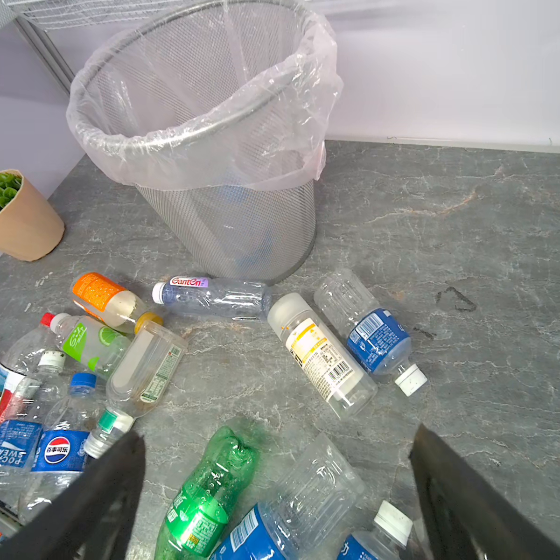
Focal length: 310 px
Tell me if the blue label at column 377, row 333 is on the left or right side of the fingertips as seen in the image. right
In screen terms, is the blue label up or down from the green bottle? up
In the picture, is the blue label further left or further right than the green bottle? right
